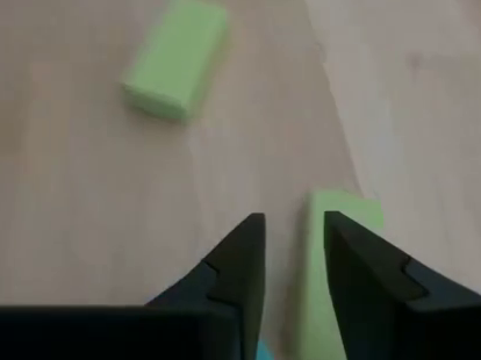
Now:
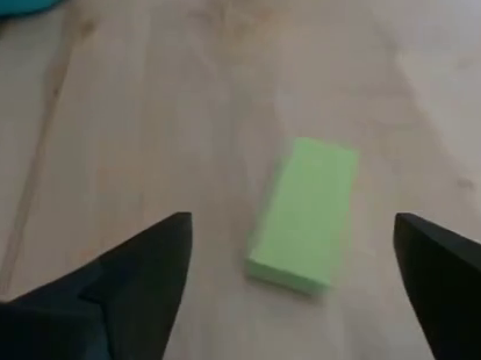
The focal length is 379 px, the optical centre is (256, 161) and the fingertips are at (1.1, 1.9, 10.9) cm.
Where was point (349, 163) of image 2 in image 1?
[219, 17]
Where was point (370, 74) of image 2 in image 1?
out of view
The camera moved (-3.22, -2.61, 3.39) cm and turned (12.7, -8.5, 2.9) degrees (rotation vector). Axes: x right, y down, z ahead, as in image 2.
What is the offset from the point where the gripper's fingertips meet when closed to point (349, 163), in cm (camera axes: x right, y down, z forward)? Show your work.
Match in image 1: (219, 17)
Lens distortion: small
Corrected for the turn = (219, 17) rotated by (-12.7, 8.5, -2.9) degrees = (271, 108)
Shift in x = 271 - 349 = -78 px
Pixels from centre = 271 - 256 = 15 px
Depth = (focal length × move right - pixels from centre × move ahead) / shift = (379 × (-3.22) - 15 × 3.39) / (-78) = (-1220.38 - 50.85) / (-78) = -1271.23 / (-78) = 16.3 cm
Right of the camera = (x - centre x) × depth / focal length = (349 - 256) × 16.3 / 379 = 4.0 cm
Down from the camera = (y - centre y) × depth / focal length = (163 - 161) × 16.3 / 379 = 0.1 cm
Offset = (right, down, depth) - fingertips = (4.0, 0.1, 16.3) - (1.1, 1.9, 10.9) = (2.9, -1.8, 5.4) cm
Is that point where the fingertips would close? no
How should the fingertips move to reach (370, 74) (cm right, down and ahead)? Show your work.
Match in image 1: out of view, so can't triangulate
Estimated depth ≈ 20.7 cm
Right of the camera = (x - centre x) × depth / focal length = (370 - 256) × 20.7 / 379 = 6.2 cm
Down from the camera = (y - centre y) × depth / focal length = (74 - 161) × 20.7 / 379 = -4.8 cm
Offset = (right, down, depth) - fingertips = (6.2, -4.8, 20.7) - (1.1, 1.9, 10.9) = (5.1, -6.7, 9.8) cm
Is that point where the fingertips would close? no
